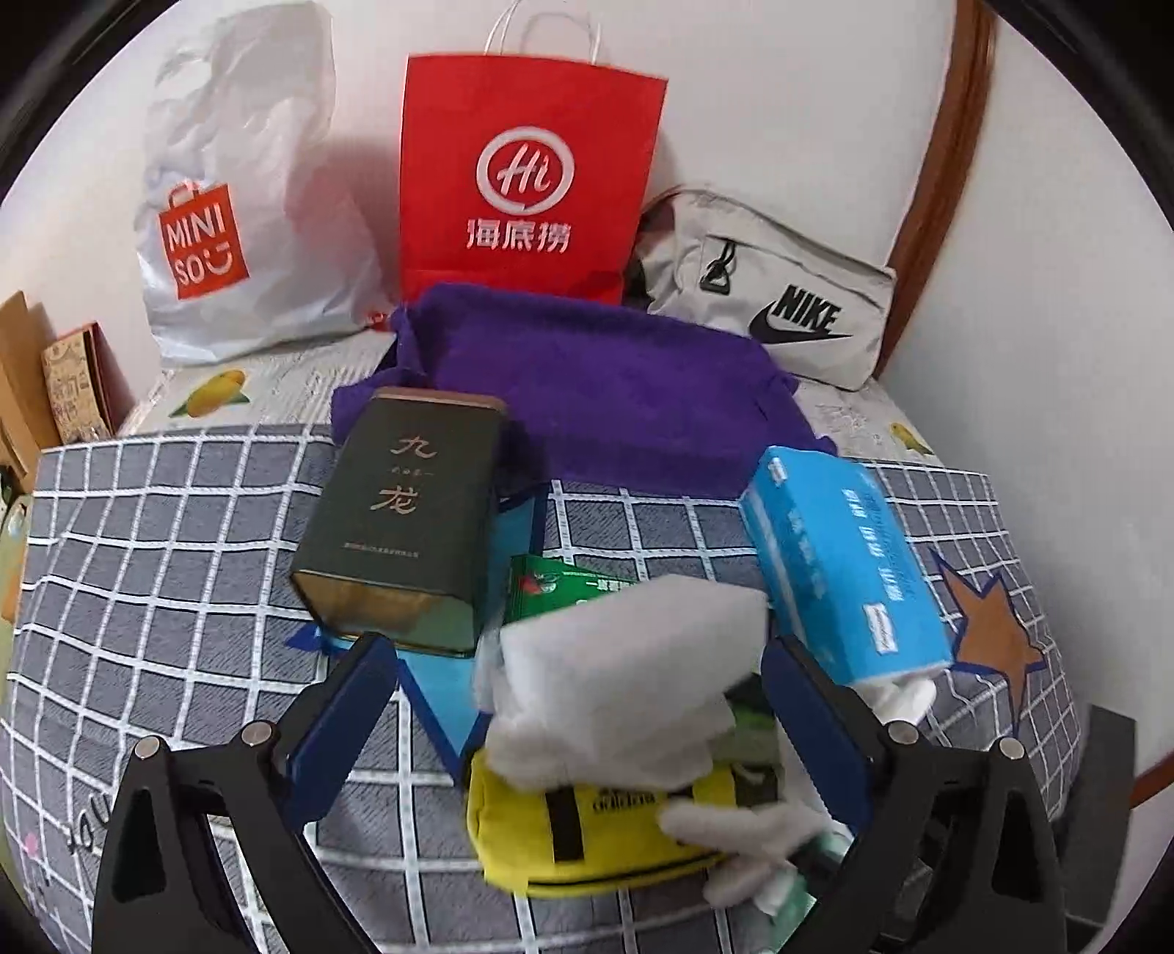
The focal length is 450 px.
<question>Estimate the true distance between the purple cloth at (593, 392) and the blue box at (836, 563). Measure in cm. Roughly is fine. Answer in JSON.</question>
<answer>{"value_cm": 22}</answer>
